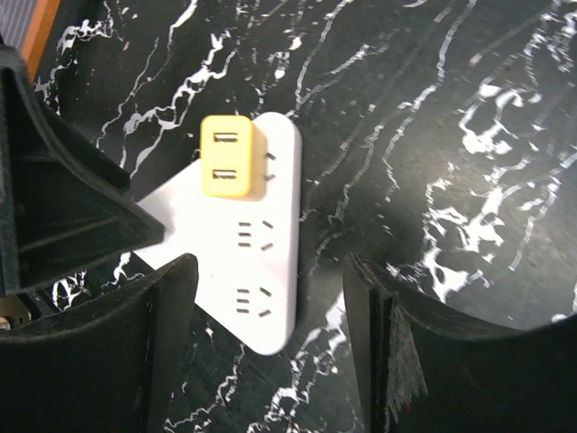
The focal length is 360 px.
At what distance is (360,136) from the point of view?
8.95 inches

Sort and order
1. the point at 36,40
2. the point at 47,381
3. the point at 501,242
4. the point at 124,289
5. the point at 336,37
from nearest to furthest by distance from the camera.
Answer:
the point at 47,381 < the point at 124,289 < the point at 501,242 < the point at 336,37 < the point at 36,40

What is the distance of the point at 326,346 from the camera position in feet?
0.790

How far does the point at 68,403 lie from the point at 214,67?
0.810 ft

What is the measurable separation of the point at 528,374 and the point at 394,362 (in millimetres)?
42

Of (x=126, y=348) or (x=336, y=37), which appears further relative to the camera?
(x=336, y=37)

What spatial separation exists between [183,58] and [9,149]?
17.2cm

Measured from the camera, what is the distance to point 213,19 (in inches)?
10.20

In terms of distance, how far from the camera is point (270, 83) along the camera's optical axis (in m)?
0.246

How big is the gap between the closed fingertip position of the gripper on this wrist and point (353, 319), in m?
0.044

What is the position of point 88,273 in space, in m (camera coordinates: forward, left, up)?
(0.311, 0.177, -0.048)

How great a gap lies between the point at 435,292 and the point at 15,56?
0.751 feet

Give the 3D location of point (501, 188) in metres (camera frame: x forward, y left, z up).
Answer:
(0.202, -0.122, 0.018)

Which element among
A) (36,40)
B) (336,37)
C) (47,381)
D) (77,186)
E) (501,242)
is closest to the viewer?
(47,381)

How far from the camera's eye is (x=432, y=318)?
0.077 m

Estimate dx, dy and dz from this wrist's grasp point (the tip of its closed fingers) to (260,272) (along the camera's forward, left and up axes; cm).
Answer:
(7.0, 1.0, -1.6)

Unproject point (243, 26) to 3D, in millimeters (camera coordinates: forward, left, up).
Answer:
(251, 32, 138)

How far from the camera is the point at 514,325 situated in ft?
0.664

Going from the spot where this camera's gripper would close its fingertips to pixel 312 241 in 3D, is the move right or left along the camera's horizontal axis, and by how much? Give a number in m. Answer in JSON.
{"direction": "right", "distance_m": 0.024}

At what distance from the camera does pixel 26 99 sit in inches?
4.86

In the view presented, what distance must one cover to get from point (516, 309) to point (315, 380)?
134 mm

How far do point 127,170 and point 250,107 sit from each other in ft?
0.391

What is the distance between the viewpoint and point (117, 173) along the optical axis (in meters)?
0.245

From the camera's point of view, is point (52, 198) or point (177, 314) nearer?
point (177, 314)

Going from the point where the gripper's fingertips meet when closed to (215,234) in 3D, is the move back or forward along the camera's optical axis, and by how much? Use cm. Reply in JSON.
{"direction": "forward", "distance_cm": 7.2}

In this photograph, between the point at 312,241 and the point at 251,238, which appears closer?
the point at 251,238

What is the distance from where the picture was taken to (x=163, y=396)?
0.107 metres
